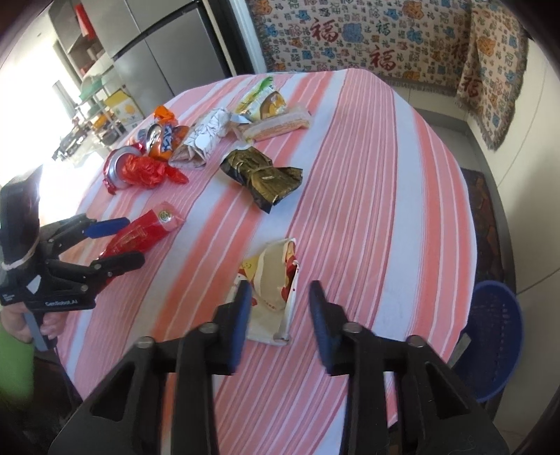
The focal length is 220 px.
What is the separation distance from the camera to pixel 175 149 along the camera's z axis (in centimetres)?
23.1

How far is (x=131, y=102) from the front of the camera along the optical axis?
1.11 m

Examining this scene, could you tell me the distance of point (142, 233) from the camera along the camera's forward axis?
17.3 cm

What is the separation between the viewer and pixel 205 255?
0.18 meters

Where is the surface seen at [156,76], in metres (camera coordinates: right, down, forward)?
(-0.734, -0.928, 0.896)

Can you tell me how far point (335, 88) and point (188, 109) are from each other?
28.3 cm

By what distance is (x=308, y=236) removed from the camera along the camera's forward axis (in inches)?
6.75

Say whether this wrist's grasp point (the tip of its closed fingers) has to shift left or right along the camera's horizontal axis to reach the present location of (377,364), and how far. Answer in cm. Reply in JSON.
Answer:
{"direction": "right", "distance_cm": 3.2}

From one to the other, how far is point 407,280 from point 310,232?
3.39 inches

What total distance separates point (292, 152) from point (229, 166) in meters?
0.07

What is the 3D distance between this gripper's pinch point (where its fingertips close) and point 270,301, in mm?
19

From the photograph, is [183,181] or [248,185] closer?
[248,185]

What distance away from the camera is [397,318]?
12.5 centimetres

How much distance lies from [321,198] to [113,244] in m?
0.20

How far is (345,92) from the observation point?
0.27m

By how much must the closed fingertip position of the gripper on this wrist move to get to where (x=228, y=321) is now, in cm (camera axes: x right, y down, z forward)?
(-2.2, 0.2, -4.5)

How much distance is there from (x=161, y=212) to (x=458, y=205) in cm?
28.5

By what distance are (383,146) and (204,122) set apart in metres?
0.20

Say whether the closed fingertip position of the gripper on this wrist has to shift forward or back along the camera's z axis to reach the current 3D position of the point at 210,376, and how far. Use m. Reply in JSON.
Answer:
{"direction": "back", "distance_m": 0.072}

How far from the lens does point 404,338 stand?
4.58 inches

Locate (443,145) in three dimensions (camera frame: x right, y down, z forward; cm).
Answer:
(19.8, -10.1, 18.7)

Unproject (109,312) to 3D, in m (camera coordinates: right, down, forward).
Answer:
(-0.189, 0.092, 0.174)

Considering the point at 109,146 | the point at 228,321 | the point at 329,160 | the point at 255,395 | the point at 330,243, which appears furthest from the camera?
the point at 109,146

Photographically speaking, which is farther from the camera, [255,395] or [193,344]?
[255,395]

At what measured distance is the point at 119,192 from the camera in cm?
28.0

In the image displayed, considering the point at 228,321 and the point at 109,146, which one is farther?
the point at 109,146

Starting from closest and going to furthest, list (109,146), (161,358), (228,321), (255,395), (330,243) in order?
(161,358), (228,321), (255,395), (330,243), (109,146)
